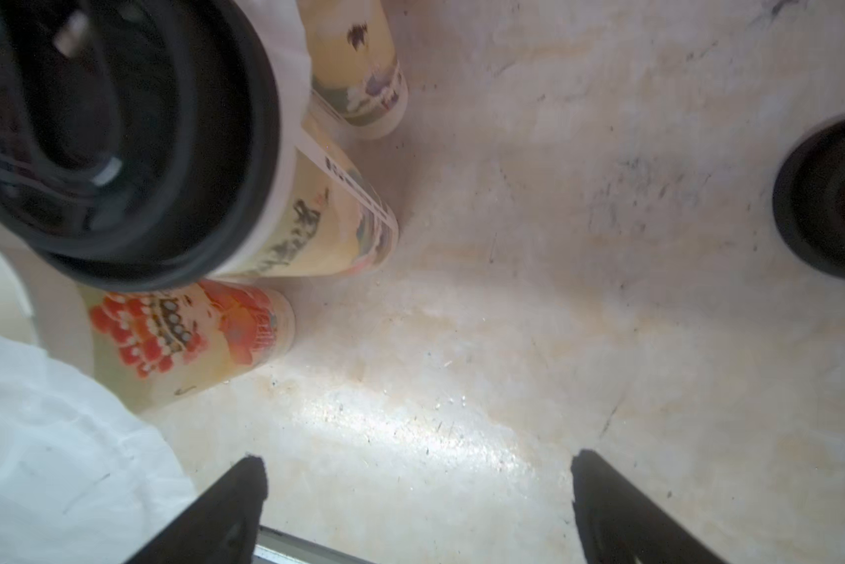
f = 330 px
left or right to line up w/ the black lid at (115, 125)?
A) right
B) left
B)
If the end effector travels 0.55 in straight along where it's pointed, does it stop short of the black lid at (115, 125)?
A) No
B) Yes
B)
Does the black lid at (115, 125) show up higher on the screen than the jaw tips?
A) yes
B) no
A)
